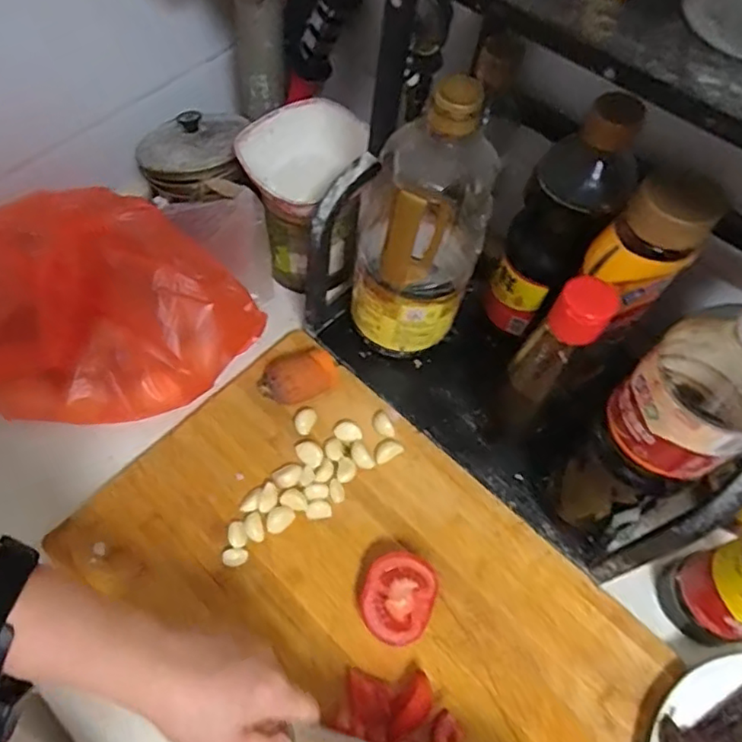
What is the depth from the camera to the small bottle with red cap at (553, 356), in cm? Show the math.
Edges: (603, 281), (489, 439)
Physical span across the view: about 15.1 cm
Span in the image = sqrt((603 - 489)^2 + (439 - 281)^2) = 195 px
Focal length: about 600 px
Depth = focal length * physical span / span in the image = 600 * 15.1 / 195 = 46.5 cm
